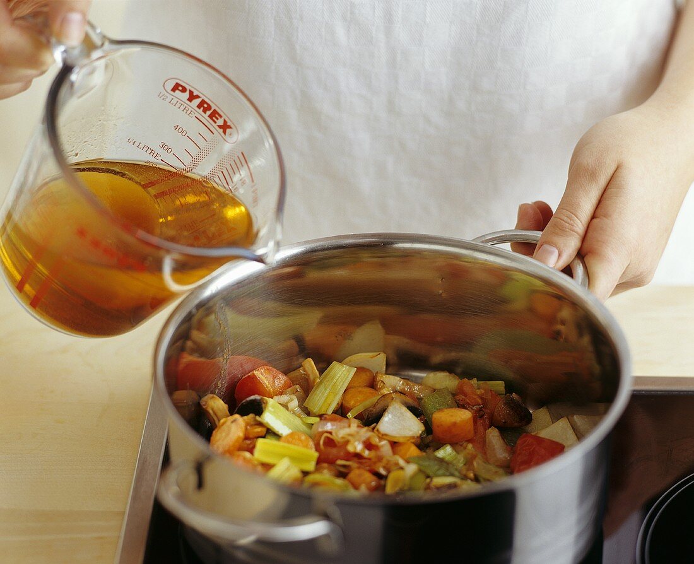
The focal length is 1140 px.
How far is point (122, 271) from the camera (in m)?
0.47
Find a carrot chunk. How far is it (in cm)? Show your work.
Position in the image: (452, 425)
Endpoints: (431, 424), (474, 425)
Apparent size = √((474 − 431)² + (425 − 424)²) = 43 px
True size ≈ 2.0 cm
Depth = focal length × true size ÷ apparent size = 1140 × 2.0 ÷ 43 = 53.0 cm
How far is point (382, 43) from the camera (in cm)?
70.0
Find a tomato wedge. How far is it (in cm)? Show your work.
Position in the image: (262, 383)
Endpoints: (234, 391), (288, 378)
Apparent size = √((288 − 234)² + (391 − 378)²) = 56 px
True size ≈ 2.8 cm
Depth = focal length × true size ÷ apparent size = 1140 × 2.8 ÷ 56 = 57.0 cm
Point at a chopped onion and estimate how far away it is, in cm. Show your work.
Position in the image: (399, 424)
Endpoints: (381, 419), (423, 430)
Apparent size = √((423 − 381)² + (430 − 419)²) = 43 px
True size ≈ 2.1 cm
Depth = focal length × true size ÷ apparent size = 1140 × 2.1 ÷ 43 = 55.7 cm
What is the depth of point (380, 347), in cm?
61.7
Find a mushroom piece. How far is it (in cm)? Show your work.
Position in the image: (383, 405)
Endpoints: (362, 414), (414, 400)
Apparent size = √((414 − 362)² + (414 − 400)²) = 54 px
True size ≈ 2.6 cm
Depth = focal length × true size ÷ apparent size = 1140 × 2.6 ÷ 54 = 54.9 cm
